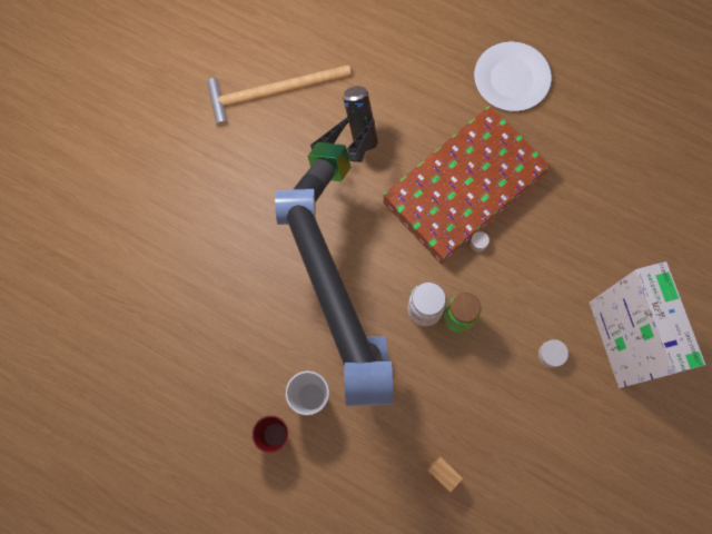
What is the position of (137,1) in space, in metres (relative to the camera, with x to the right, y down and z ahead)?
(-0.524, -0.636, 1.765)

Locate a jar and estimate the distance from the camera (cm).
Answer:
(462, 312), 144.3 cm

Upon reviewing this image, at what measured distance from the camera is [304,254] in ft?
4.16

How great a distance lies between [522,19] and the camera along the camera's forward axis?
1.73 m

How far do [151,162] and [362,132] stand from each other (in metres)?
0.50

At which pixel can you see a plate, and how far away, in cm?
(512,76), 169.0 cm

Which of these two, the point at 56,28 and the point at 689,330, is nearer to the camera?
the point at 689,330

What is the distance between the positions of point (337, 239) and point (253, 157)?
0.27 meters

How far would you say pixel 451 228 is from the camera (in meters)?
1.55

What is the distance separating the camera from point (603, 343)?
1537 millimetres

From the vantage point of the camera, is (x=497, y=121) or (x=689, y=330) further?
(x=497, y=121)

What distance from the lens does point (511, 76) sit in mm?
1691

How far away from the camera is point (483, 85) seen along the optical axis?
5.505 feet

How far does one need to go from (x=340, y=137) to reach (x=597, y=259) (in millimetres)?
626

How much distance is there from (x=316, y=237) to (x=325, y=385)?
0.32 m

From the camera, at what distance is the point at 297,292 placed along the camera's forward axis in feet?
5.19

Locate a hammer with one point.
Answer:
[267,90]

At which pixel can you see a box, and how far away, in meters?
(645,327), 1.305 meters

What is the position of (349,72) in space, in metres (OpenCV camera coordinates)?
(-0.014, -0.444, 1.684)

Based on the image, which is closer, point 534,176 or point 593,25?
point 534,176

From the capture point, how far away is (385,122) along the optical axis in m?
1.67
